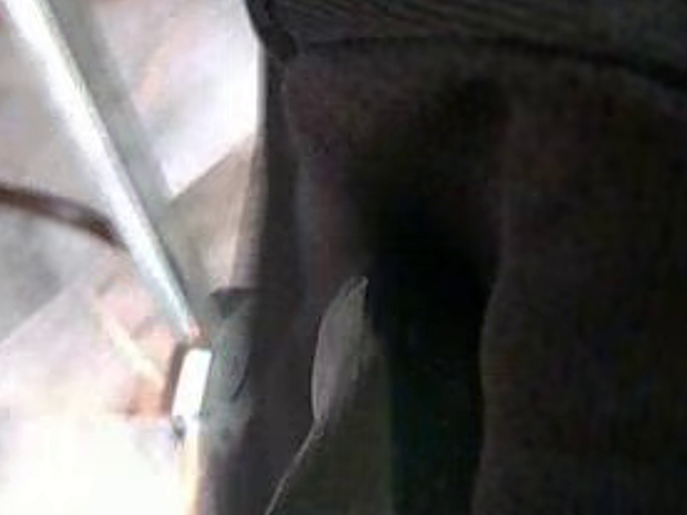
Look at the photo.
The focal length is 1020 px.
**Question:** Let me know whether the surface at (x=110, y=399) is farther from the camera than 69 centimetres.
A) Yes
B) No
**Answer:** A) Yes

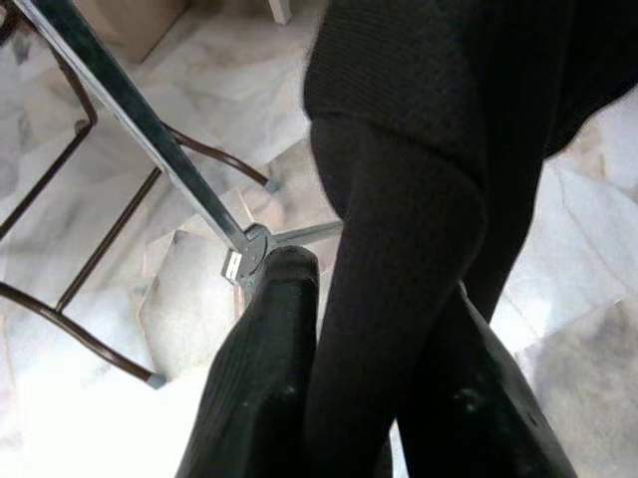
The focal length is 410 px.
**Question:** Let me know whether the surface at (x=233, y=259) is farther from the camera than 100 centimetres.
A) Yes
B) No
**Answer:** B) No

